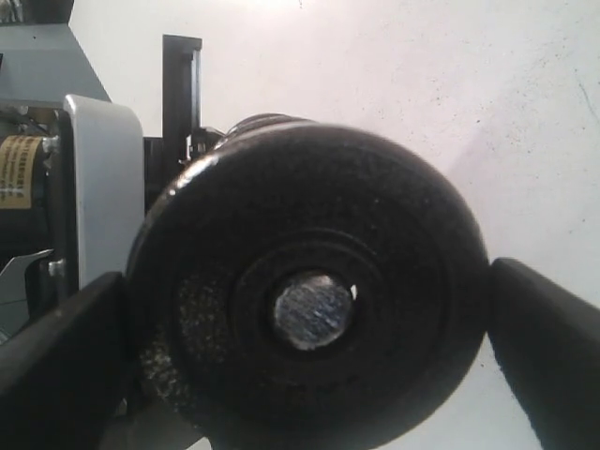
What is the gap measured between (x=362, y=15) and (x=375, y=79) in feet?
0.205

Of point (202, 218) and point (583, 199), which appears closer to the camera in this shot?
point (202, 218)

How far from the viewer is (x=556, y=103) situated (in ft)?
0.954

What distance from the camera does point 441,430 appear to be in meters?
0.323

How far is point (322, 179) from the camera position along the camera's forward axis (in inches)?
3.74

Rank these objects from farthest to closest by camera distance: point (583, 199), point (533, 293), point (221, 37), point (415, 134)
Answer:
1. point (221, 37)
2. point (415, 134)
3. point (583, 199)
4. point (533, 293)

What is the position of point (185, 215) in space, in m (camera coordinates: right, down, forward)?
(-0.023, 0.002, 0.095)

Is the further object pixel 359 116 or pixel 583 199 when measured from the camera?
pixel 359 116

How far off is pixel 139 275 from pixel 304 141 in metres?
0.044

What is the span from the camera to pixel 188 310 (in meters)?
0.098

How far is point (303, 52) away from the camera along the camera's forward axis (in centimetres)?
45.5

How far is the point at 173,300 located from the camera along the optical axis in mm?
98

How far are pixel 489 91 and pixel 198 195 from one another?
0.283 m

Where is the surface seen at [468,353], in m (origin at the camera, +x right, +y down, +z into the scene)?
(0.037, 0.033, 0.103)

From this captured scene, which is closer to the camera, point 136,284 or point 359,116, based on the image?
point 136,284

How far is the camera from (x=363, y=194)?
0.096 m

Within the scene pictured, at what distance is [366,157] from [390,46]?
1.044 feet

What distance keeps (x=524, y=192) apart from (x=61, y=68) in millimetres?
1298

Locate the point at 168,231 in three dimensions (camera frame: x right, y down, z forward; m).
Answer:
(-0.027, 0.005, 0.096)

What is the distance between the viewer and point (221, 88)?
1.803 ft

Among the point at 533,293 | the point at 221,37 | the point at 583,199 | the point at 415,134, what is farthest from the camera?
the point at 221,37

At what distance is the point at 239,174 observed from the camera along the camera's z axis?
0.095 metres

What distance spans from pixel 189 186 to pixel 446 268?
57 millimetres
